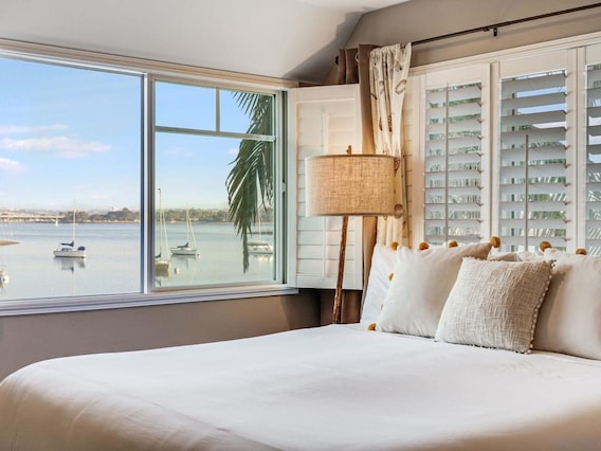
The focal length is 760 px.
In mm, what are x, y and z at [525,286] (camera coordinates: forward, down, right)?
(2979, 237, 875)

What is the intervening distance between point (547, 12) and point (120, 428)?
112 inches

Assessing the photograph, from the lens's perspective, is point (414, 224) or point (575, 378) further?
point (414, 224)

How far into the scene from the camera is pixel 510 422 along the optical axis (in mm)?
1952

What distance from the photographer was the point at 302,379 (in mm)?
2445

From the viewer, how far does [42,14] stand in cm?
364

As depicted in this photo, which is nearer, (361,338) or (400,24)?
(361,338)

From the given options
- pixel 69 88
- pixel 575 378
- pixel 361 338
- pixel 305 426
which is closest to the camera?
pixel 305 426

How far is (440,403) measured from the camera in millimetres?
2159

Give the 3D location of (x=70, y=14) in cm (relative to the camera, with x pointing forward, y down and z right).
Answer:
(371, -103, -112)

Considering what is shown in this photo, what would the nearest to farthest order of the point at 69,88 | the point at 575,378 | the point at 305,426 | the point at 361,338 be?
the point at 305,426, the point at 575,378, the point at 361,338, the point at 69,88

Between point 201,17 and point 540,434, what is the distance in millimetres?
2956

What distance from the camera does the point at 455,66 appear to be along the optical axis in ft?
13.5

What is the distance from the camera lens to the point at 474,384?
2398 millimetres

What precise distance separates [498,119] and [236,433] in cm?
258

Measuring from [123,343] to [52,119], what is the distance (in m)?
1.23

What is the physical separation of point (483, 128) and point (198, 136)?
1.62 m

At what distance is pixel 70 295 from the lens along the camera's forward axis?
13.0 ft

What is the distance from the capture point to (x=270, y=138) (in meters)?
4.78

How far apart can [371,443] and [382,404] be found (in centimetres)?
40

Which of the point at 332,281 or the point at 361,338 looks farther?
the point at 332,281

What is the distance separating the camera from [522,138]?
378cm

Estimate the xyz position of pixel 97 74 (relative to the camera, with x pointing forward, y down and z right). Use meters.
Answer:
(4.07, -0.81, -1.08)
